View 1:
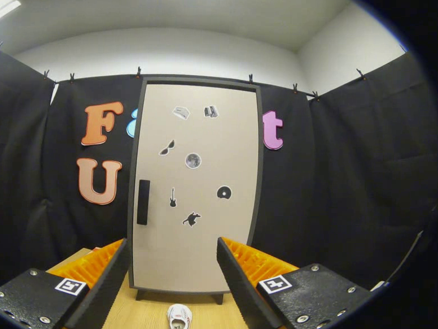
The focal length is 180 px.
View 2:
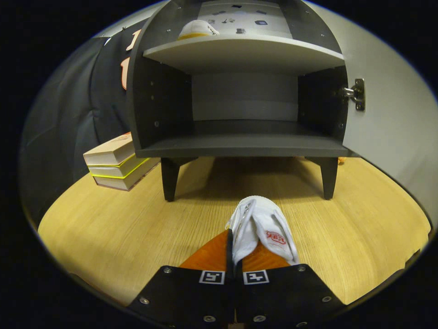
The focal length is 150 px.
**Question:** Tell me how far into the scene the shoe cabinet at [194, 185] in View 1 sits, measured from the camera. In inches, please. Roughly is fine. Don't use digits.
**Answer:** Nineteen inches.

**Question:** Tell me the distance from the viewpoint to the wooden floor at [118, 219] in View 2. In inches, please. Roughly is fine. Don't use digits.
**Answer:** Eight inches.

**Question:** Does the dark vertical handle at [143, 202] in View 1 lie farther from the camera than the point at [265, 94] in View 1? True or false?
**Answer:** False.

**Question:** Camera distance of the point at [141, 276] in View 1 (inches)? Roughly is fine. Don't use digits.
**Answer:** Eighteen inches.

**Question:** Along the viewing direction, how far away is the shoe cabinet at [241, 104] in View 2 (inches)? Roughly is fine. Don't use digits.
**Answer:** Sixteen inches.

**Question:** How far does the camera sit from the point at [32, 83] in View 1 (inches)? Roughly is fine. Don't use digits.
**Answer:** Twenty-five inches.

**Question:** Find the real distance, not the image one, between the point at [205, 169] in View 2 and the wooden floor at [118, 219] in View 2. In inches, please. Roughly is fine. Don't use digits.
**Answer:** Ten inches.

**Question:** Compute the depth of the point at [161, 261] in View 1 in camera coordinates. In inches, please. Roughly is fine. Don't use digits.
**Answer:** Eighteen inches.

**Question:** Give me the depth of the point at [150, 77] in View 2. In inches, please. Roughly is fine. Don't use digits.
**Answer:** Seven inches.

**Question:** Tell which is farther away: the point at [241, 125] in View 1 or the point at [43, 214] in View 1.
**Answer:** The point at [43, 214] in View 1.

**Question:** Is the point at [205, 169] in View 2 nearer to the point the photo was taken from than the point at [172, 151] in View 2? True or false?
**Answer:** False.

